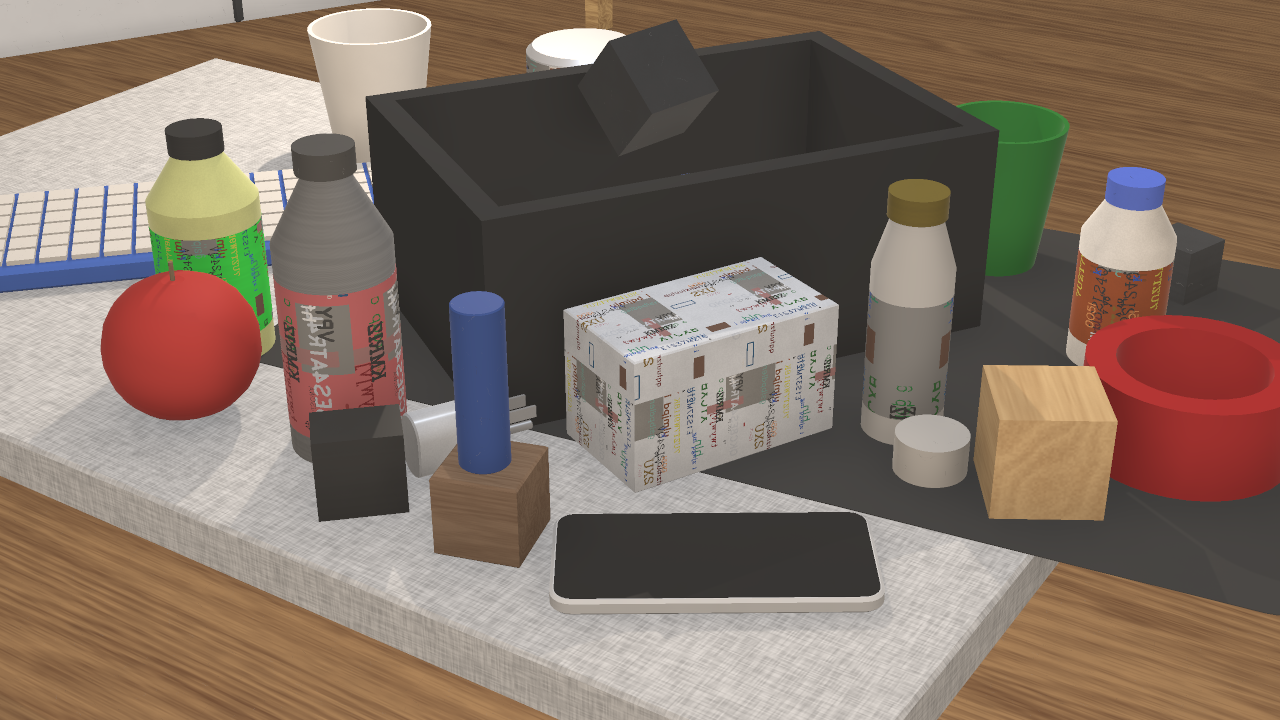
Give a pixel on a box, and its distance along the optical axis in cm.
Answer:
(699, 371), 83.7 cm

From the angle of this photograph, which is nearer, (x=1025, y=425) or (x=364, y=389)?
(x=1025, y=425)

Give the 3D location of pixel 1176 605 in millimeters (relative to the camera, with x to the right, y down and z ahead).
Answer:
(596, 273, 1928)

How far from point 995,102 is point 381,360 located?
17.47 inches

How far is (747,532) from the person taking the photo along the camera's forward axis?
0.80 metres

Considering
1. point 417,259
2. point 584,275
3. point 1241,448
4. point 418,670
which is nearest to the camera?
point 1241,448

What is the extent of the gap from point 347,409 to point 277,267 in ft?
0.25

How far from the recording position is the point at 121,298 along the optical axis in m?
0.89

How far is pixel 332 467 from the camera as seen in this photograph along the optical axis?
32.07 inches

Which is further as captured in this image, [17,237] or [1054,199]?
[1054,199]

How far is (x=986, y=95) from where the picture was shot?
343.0 centimetres

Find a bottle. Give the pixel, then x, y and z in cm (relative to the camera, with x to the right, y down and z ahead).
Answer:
[909, 310], at (13.2, -2.4, 85.1)

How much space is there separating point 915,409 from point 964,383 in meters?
0.08

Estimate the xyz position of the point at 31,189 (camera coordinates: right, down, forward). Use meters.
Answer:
(-0.420, -0.118, 1.197)

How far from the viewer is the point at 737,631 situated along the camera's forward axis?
0.75m

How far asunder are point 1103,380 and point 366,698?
3.687 feet

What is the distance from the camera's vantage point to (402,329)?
100.5 centimetres

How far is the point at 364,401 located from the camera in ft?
2.81

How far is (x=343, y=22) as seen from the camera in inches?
49.12
